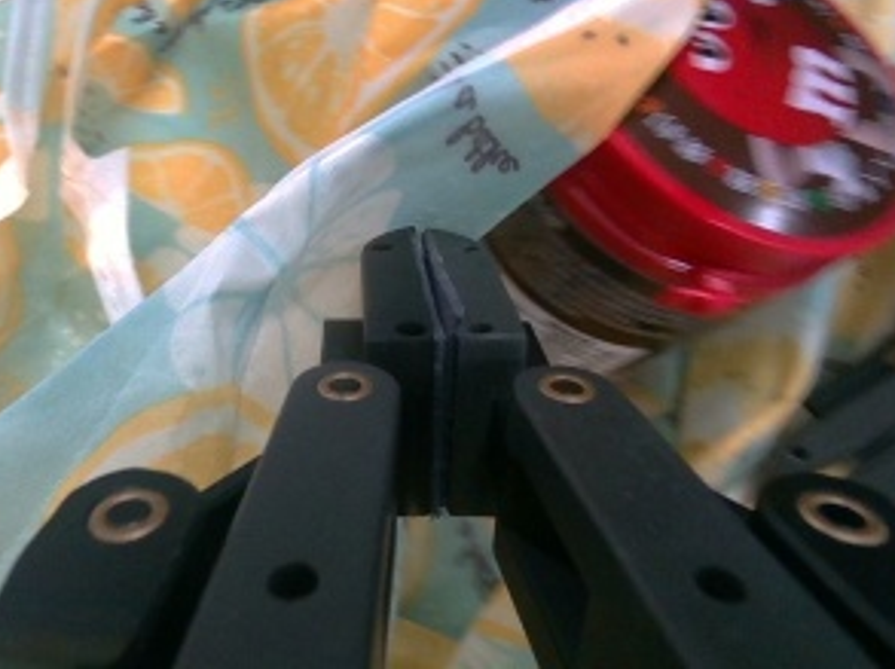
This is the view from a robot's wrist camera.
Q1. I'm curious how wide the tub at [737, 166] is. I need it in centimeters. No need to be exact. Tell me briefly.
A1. It measures about 4 centimetres.

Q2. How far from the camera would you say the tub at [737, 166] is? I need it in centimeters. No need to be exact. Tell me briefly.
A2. 9 centimetres or so.

